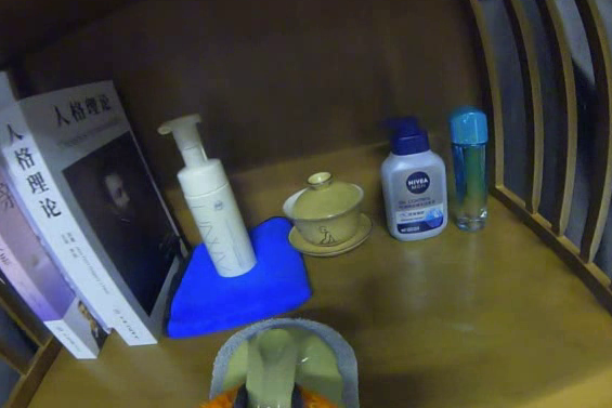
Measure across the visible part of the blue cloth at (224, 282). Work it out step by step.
Actual size ≈ 12.9 cm
Opposite edges: (172, 300), (302, 257)
Size in the image = √((302 − 172)² + (300 − 257)²) = 137 px
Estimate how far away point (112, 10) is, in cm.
27.3
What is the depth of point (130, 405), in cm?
24.6
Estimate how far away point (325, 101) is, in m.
0.340
